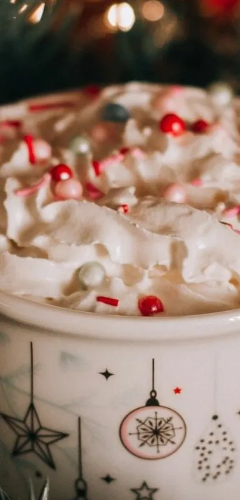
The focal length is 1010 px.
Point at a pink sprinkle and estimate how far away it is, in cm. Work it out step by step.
Position in the image: (50, 106)
Opposite edges: (28, 108), (74, 103)
Span in the image = sqrt((74 - 28)**2 + (108 - 103)**2) = 46 px
Real span ~ 1.5 cm
Depth = focal length * real span / span in the image = 1010 * 1.5 / 46 = 32.9 cm
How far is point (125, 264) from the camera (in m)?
0.25
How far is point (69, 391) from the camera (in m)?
0.24
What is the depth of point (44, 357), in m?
0.24
